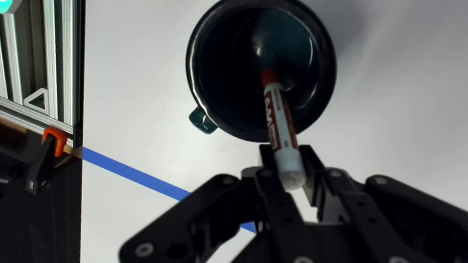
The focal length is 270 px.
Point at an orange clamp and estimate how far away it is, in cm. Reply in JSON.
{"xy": [55, 140], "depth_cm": 36.9}
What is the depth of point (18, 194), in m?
1.87
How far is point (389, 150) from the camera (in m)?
0.28
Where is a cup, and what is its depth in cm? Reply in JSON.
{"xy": [226, 120], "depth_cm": 20.4}
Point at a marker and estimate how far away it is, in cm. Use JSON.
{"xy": [280, 116], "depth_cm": 18.1}
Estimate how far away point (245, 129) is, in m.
0.20
